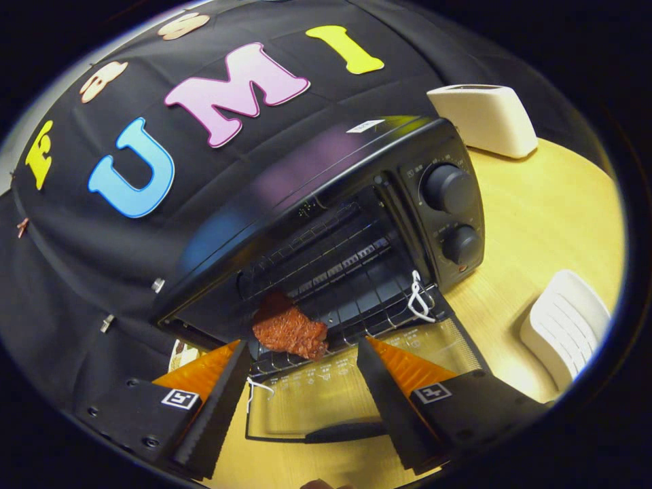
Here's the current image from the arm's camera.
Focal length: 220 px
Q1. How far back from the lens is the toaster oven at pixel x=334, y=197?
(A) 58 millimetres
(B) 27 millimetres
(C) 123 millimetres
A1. C

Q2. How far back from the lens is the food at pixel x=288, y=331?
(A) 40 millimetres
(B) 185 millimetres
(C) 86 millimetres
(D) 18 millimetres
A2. B

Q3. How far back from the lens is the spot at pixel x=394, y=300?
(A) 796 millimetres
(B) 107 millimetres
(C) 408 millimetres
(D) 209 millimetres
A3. D

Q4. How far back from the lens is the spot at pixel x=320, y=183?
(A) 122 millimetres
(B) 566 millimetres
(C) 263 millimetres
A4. A

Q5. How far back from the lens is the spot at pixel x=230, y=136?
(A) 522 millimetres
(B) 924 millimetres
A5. A

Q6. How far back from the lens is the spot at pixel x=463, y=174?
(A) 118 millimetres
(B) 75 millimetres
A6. A

